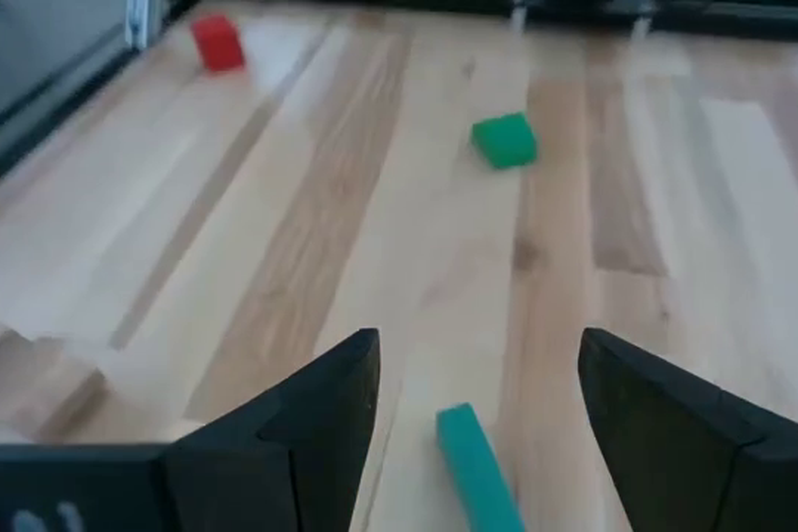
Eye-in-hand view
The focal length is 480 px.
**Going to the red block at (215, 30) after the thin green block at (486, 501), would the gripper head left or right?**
left

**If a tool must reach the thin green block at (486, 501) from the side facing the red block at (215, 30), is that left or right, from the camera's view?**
left

